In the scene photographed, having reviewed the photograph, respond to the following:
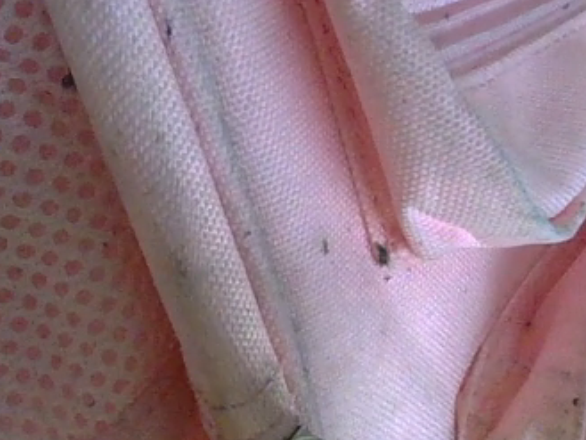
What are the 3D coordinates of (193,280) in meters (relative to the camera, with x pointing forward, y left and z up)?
(0.077, 0.011, -0.007)

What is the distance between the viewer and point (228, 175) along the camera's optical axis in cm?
7.9

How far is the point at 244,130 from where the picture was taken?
84 mm

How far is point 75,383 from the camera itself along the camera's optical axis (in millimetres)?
82

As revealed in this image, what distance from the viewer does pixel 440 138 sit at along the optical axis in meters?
0.10

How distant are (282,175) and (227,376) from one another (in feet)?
0.08

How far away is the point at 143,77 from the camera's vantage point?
2.87 inches

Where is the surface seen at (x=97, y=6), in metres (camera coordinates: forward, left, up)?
(0.070, 0.019, 0.021)

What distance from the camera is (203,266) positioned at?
77 mm

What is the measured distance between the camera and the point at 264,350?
8.3 cm

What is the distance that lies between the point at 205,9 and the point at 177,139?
0.01m

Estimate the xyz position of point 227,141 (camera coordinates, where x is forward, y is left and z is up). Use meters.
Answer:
(0.080, 0.007, 0.009)

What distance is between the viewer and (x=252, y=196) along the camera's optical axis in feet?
0.27

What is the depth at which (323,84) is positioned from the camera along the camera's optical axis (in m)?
0.10

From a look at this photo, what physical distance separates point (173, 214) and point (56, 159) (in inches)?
0.64
